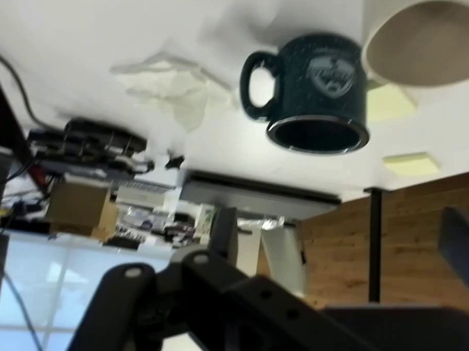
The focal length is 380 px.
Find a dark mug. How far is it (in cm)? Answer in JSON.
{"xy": [315, 110], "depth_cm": 33.2}
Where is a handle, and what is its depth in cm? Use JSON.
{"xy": [261, 60], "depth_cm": 37.6}
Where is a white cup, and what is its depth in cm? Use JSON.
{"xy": [436, 19], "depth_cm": 33.7}
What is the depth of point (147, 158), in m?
0.851
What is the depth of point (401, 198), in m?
2.222
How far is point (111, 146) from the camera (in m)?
0.706
